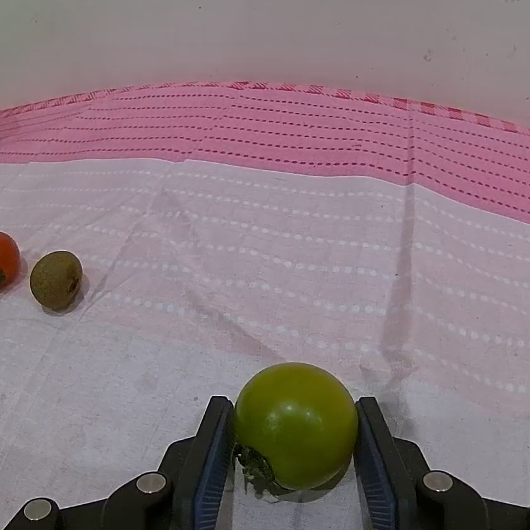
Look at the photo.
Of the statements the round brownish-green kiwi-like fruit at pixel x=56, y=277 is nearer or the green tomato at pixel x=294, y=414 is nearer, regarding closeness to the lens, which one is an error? the round brownish-green kiwi-like fruit is nearer
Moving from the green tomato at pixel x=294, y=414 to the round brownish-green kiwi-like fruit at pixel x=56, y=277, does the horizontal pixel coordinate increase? no
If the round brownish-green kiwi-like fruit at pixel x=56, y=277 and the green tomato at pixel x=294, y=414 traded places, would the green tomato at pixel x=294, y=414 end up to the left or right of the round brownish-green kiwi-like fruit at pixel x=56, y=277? left
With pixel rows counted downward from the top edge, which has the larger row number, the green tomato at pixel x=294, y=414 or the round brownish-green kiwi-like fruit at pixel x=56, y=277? the green tomato
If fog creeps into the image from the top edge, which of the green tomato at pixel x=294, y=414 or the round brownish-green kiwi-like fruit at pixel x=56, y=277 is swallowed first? the round brownish-green kiwi-like fruit
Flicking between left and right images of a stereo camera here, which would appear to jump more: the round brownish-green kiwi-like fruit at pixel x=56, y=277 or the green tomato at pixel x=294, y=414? the green tomato
